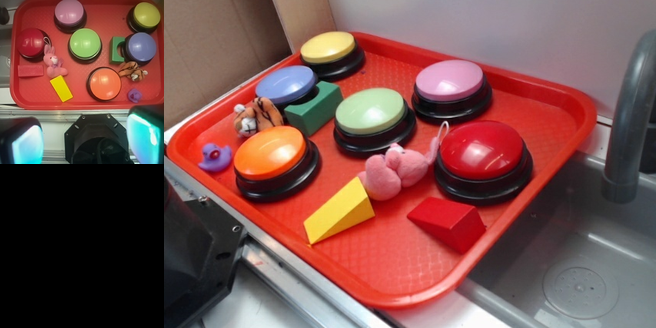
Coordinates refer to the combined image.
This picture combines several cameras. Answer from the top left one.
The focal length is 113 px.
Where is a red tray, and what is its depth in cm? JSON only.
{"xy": [88, 101], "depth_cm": 28.6}
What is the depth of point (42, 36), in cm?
25.9
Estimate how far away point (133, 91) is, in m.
0.281
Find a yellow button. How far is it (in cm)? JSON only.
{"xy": [146, 15], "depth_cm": 27.0}
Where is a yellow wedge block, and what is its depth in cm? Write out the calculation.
Position in the image: (60, 88)
Opposite edges: (55, 77), (67, 100)
Size in the image = √((67 - 55)² + (100 - 77)²) = 26 px
Physical size ≈ 6.3 cm
Distance from the camera = focal length × physical size / size in the image = 113 × 6.3 / 26 = 27.4 cm
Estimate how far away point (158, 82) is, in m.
0.292
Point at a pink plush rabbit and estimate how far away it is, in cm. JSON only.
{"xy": [53, 63], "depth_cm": 25.2}
